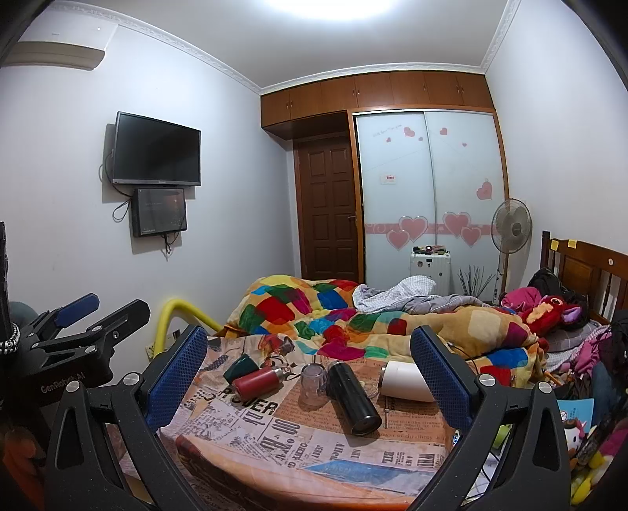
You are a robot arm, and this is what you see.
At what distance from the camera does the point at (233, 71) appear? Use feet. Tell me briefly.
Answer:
5.9 feet from the camera.
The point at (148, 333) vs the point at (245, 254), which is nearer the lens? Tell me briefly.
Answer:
The point at (148, 333), it seems.
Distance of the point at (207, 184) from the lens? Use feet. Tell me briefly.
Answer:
Approximately 5.9 feet.
